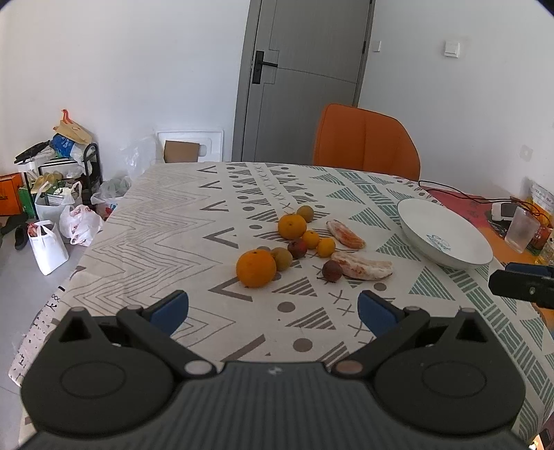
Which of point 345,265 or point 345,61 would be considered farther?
point 345,61

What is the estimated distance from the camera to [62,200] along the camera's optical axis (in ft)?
3.77

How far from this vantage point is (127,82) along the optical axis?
128.1cm

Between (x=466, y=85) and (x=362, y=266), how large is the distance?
3.775ft

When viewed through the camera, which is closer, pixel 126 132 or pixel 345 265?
pixel 345 265

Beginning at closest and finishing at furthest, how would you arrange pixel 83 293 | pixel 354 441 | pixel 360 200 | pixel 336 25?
pixel 354 441 < pixel 83 293 < pixel 360 200 < pixel 336 25

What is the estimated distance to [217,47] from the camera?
4.312 ft

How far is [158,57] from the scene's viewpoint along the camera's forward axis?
4.105 ft

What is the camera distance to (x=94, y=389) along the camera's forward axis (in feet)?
0.14

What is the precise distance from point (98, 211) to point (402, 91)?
205.3 cm

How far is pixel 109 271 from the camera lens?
24.8 cm

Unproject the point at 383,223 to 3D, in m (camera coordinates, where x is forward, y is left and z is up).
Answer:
(0.431, -0.194, 0.013)

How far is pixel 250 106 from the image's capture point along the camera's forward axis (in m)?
1.58

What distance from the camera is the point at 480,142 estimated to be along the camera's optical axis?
791mm

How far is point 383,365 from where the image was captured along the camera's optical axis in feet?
0.19

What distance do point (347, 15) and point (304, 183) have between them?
1.71 m

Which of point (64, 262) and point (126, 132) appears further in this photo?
point (126, 132)

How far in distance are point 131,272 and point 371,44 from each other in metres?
2.02

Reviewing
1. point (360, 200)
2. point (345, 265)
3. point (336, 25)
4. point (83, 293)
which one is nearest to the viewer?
point (83, 293)

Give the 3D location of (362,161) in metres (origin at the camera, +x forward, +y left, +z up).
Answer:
(0.920, -0.333, 0.268)

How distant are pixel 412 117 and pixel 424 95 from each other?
0.16 meters

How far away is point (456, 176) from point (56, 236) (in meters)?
2.02

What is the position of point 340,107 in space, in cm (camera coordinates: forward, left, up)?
(84.4, -24.1, 45.3)
